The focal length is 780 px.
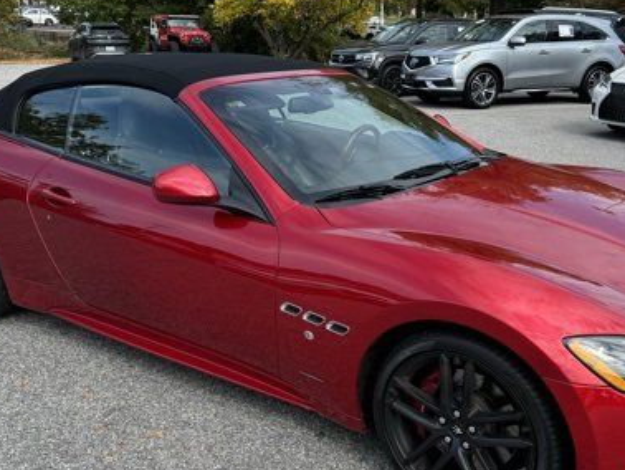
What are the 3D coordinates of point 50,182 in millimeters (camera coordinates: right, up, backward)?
(-1169, 227, -3645)

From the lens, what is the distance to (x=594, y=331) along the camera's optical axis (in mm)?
2213

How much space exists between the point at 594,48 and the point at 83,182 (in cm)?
1346

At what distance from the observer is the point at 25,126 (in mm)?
3958

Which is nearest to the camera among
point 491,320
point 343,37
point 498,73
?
point 491,320

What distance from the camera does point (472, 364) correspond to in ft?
7.82

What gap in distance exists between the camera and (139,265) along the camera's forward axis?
10.7 feet

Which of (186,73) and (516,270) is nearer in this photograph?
(516,270)

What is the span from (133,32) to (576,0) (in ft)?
63.9

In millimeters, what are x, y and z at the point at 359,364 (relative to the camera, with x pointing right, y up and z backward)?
(161, -443, -2644)

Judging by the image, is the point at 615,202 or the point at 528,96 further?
the point at 528,96

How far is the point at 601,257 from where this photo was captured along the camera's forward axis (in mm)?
2624

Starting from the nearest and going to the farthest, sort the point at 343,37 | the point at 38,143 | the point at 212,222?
the point at 212,222 < the point at 38,143 < the point at 343,37

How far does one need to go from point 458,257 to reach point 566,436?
0.65 metres

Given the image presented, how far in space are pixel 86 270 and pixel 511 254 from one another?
75.8 inches

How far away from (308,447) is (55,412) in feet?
3.70

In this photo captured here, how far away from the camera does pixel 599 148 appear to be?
33.2 feet

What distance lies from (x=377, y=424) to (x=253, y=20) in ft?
87.4

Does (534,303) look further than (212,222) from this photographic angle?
No

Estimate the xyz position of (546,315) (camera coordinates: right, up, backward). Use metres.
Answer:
(0.69, -0.24, -2.26)

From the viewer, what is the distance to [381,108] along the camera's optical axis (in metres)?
3.80

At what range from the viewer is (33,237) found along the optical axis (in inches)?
148

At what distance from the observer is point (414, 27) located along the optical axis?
60.5 ft
